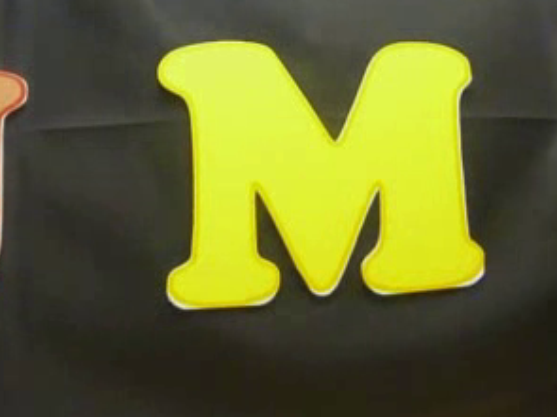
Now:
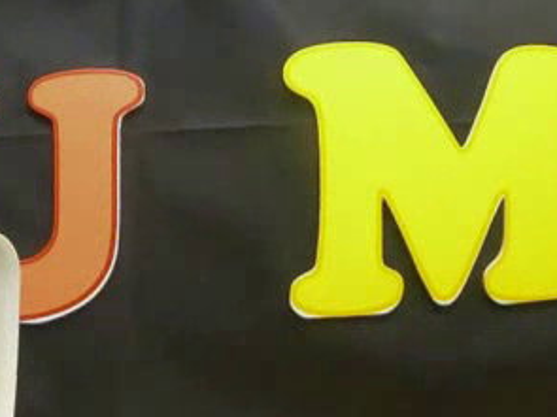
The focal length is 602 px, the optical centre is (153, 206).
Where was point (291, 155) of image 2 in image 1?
[167, 151]
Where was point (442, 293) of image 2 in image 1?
[320, 284]
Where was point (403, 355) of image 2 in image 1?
[282, 346]
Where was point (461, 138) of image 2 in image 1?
[335, 133]
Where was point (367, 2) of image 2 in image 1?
[244, 4]
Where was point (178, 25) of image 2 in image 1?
[61, 27]
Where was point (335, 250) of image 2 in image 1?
[209, 242]
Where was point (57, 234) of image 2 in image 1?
out of view
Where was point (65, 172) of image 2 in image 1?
out of view
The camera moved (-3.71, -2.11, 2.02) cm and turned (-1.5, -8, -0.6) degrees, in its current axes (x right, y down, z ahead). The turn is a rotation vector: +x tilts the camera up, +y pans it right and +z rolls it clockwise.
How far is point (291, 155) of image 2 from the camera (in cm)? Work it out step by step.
Same point in image 1: (167, 151)
Lens distortion: too large to triangulate
Depth by eye ≈ 57.1 cm
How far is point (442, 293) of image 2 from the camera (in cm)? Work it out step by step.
Same point in image 1: (320, 284)
Lens distortion: too large to triangulate
Depth by eye ≈ 54.5 cm
